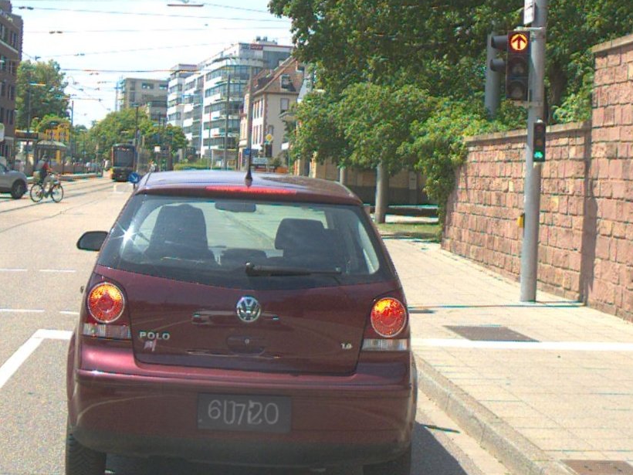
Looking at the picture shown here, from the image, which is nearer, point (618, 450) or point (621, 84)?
point (618, 450)

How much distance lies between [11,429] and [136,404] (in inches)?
78.1

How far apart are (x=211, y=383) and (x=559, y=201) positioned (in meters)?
12.0

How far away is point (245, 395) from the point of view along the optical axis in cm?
546

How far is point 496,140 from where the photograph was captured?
19992mm

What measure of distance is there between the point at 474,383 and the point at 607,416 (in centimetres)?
139

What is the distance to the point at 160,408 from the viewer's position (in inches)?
211

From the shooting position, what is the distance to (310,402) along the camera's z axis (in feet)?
17.9

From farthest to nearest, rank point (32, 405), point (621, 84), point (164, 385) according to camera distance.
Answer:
point (621, 84), point (32, 405), point (164, 385)

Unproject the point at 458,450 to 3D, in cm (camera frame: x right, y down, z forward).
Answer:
(80, 114, 714)

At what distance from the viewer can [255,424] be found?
5.28m

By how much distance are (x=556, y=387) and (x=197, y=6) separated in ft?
167

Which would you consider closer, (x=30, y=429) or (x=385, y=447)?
(x=385, y=447)

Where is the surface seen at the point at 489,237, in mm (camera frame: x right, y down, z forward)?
(2778, -2, 20434)

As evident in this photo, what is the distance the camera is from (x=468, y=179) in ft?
72.1

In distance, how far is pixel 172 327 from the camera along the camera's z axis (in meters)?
5.37

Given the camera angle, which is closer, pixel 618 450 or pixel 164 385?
pixel 164 385

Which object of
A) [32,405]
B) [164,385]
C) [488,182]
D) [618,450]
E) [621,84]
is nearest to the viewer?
[164,385]

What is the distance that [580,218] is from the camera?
15.7 metres

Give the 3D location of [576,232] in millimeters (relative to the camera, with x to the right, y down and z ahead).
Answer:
(3215, -66, 15742)

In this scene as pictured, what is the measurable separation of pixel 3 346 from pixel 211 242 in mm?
4720

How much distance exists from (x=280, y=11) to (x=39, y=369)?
20.5m

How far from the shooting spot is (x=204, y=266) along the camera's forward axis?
6764 millimetres
